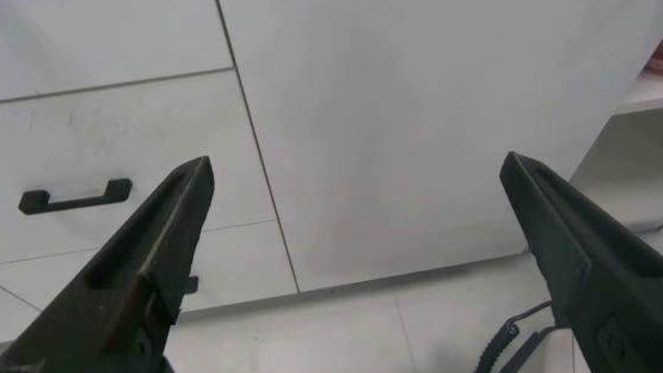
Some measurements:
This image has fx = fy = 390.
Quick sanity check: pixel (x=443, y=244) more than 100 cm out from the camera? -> No.
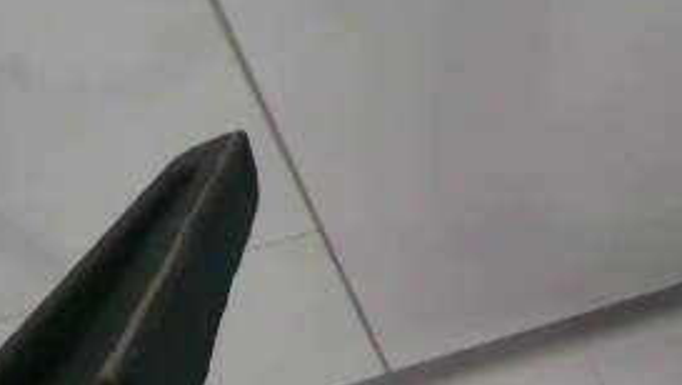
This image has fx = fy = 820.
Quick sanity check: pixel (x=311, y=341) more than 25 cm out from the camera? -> Yes.
